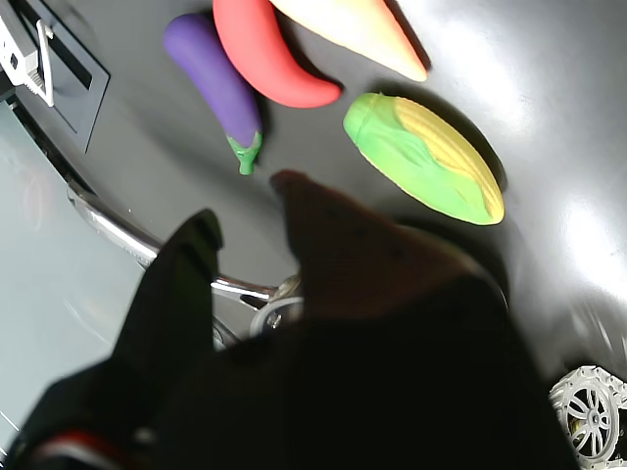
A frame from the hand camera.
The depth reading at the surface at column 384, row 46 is 21.5 cm.
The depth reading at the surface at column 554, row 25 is 17.6 cm.
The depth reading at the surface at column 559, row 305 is 29.8 cm.
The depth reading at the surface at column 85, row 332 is 51.9 cm.
